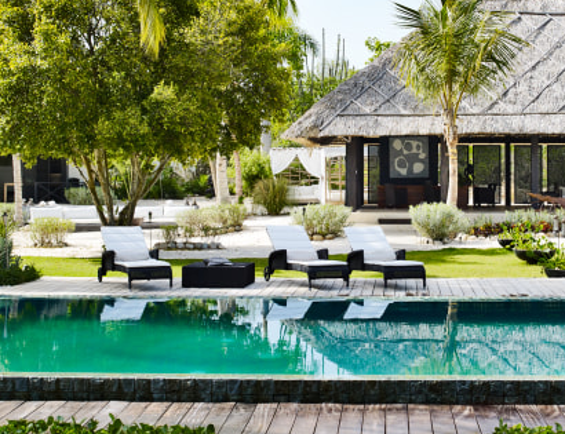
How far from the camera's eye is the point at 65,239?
678 inches

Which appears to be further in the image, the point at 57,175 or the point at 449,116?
the point at 57,175

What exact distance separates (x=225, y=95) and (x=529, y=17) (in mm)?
10656

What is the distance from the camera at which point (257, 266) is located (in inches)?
508

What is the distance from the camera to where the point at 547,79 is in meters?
20.8

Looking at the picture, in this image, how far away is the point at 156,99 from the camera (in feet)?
46.3

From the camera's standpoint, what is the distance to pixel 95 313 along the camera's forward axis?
30.6ft

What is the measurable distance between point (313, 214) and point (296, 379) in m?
10.9

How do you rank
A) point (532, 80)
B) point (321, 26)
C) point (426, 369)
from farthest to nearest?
point (321, 26)
point (532, 80)
point (426, 369)

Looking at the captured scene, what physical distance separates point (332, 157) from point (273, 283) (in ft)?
63.5

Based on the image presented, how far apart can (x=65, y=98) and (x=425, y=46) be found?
6.83 m

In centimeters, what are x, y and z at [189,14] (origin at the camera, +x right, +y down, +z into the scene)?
(-177, -387, 1604)

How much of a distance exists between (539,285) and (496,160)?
45.7ft

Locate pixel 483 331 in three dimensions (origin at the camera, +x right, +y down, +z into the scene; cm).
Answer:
(196, 112, 814)

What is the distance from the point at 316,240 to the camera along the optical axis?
16.6m

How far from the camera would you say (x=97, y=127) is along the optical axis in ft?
45.3

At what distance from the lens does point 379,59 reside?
22.3 metres

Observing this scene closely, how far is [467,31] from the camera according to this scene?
52.1ft

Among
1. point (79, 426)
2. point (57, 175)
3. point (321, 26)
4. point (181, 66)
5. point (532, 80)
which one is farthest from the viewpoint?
point (321, 26)

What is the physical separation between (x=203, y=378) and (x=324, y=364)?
1.73m

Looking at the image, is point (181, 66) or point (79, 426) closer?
point (79, 426)

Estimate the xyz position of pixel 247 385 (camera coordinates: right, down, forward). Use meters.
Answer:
(-0.22, 1.11, 5.70)

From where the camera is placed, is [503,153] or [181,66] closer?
[181,66]
